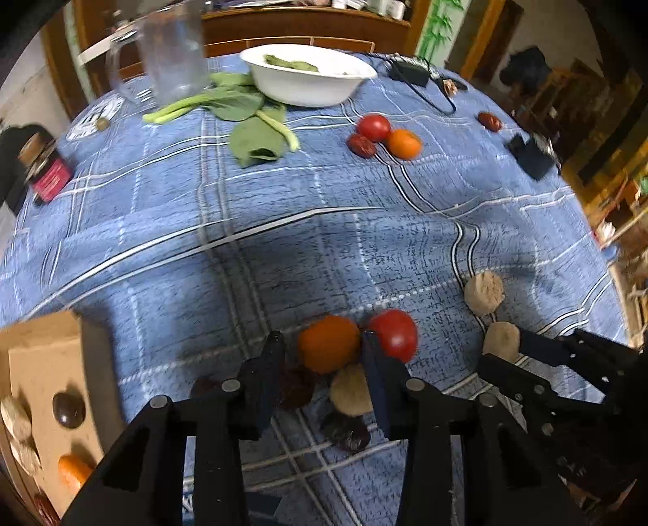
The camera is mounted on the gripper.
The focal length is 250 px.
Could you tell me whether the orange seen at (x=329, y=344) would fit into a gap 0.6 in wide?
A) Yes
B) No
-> B) No
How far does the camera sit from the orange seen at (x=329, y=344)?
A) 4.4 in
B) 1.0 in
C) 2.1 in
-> A) 4.4 in
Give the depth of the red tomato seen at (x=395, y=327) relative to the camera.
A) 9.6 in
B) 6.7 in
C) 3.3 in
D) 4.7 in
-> D) 4.7 in
